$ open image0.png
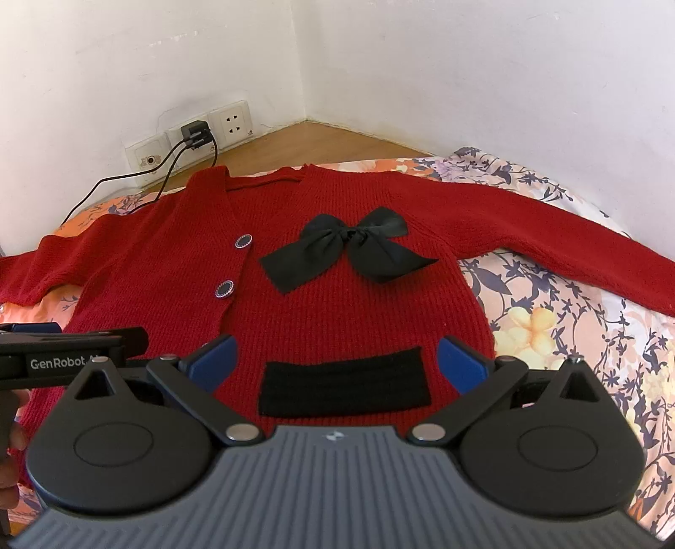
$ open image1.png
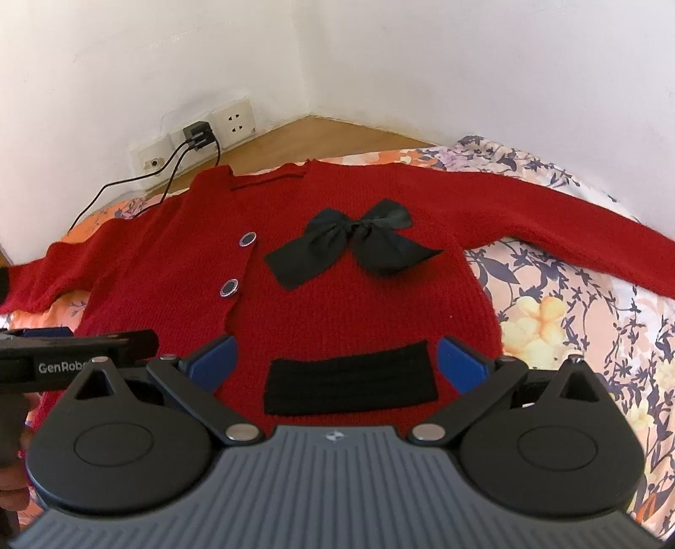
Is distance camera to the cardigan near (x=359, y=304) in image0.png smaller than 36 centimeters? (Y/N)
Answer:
Y.
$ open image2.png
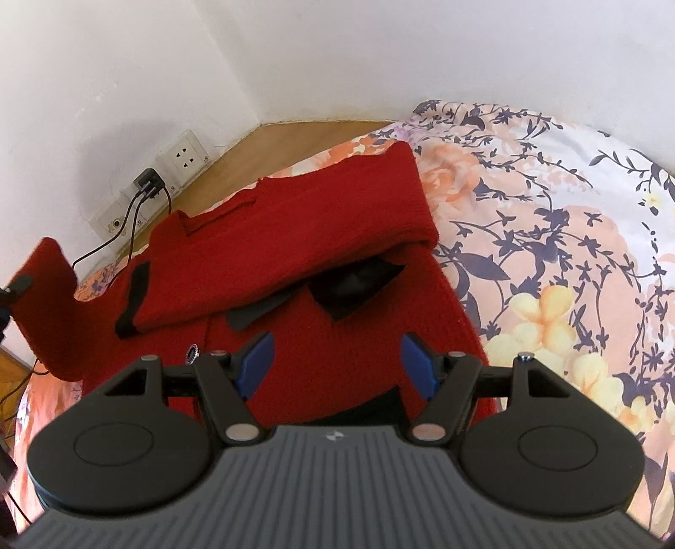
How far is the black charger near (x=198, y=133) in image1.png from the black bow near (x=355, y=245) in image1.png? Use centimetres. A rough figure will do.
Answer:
Approx. 39 centimeters.
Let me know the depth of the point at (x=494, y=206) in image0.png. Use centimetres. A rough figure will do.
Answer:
Approx. 34 centimeters.
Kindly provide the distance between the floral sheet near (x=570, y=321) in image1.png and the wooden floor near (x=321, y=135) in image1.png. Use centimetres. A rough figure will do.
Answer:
Approx. 55 centimeters.
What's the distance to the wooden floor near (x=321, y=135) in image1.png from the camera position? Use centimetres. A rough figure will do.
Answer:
Approx. 60 centimeters.
